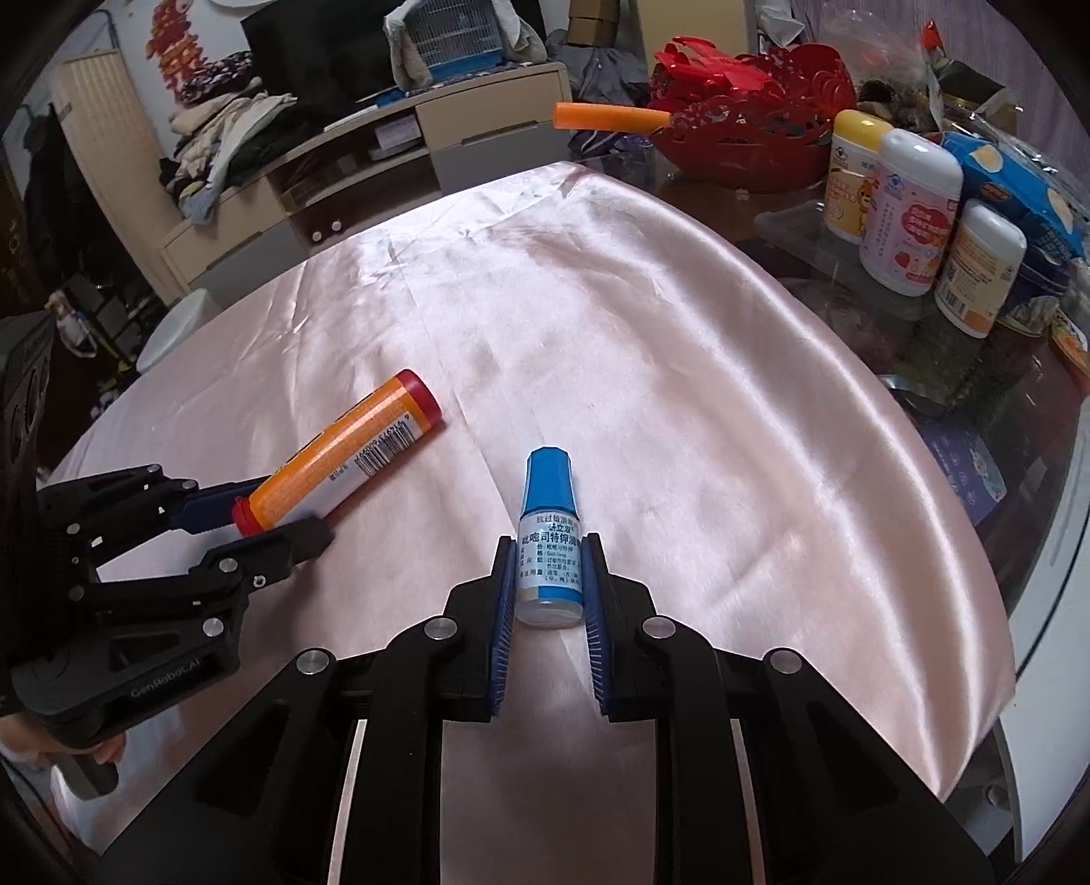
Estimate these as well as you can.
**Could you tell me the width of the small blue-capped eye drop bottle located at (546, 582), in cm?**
Approximately 1.7 centimeters.

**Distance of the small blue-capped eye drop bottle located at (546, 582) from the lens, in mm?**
Approximately 104 millimeters.

